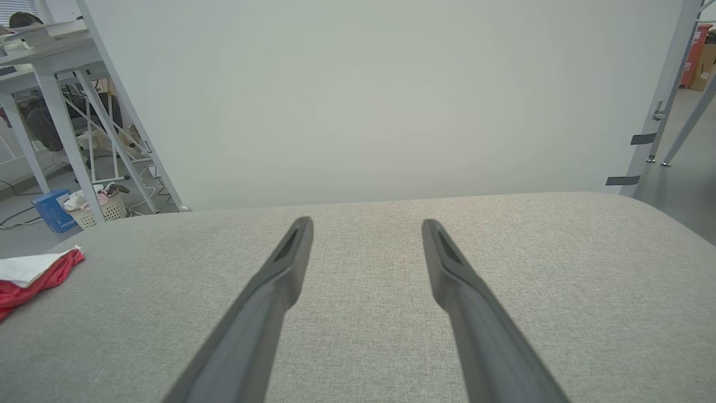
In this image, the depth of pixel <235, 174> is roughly 76.0 cm.
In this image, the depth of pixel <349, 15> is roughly 51.5 cm.
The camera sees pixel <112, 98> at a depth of 204.4 cm.
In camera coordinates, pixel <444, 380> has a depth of 20.9 cm.
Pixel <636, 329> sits 22.2 cm from the camera.
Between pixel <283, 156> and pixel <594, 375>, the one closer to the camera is pixel <594, 375>.
